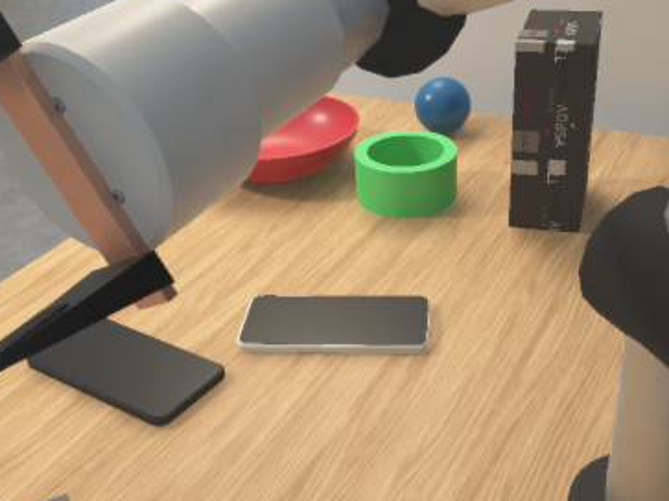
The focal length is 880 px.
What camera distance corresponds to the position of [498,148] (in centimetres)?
97.1

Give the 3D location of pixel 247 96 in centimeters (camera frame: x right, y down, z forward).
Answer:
(-3.0, -5.3, 30.8)

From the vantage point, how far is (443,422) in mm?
590

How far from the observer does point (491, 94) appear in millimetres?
1107

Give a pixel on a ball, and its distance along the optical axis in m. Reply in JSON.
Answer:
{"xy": [443, 105], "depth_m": 0.972}

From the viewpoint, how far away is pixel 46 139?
29.0cm

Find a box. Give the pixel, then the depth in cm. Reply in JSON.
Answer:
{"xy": [553, 118], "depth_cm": 75.1}

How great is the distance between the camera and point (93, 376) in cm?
65.0

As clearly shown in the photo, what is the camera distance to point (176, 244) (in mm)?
832

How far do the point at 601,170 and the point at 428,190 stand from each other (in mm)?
203

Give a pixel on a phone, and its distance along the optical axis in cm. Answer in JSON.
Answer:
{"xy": [129, 371], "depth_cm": 65.2}

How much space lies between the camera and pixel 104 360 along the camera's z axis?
66.6 cm

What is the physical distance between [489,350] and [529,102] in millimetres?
228

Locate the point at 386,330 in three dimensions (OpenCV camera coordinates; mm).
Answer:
(40, 61, 673)

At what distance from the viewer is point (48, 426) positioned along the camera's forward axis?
2.026 ft

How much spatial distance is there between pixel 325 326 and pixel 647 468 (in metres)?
0.31
